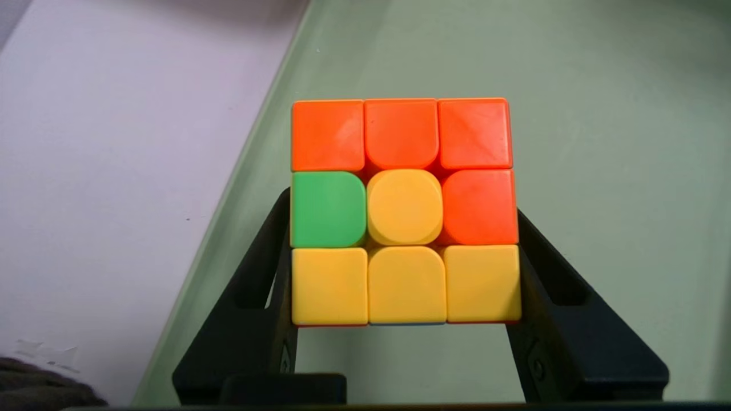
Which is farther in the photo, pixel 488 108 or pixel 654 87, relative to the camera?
pixel 654 87

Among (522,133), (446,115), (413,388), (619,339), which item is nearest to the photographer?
(619,339)

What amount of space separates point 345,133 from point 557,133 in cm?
15.5

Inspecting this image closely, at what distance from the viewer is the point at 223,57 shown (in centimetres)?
21.8

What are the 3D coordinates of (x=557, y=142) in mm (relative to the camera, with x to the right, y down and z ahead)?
(107, -36, 204)

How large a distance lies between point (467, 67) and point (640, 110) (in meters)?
0.101

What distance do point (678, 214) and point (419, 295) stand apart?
186mm

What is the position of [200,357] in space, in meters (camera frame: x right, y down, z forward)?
(-0.033, 0.030, 0.073)

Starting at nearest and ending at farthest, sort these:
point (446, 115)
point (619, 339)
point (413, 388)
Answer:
point (619, 339)
point (446, 115)
point (413, 388)

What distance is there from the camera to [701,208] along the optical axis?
0.646 ft

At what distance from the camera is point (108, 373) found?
0.183 m

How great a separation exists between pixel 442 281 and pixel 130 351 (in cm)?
17.3

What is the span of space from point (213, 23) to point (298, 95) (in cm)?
7.5

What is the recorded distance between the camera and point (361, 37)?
8.55 inches

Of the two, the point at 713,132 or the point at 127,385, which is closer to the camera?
the point at 127,385

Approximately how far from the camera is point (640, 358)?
7.2cm

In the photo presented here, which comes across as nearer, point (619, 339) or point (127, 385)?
point (619, 339)

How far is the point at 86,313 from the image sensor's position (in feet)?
0.622

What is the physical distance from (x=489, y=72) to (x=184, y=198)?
0.186 metres

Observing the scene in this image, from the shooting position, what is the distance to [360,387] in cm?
17.9

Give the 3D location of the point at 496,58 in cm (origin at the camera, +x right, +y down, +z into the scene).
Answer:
(7.7, -8.8, 21.4)

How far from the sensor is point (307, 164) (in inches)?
3.93

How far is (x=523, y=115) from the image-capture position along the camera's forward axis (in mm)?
207
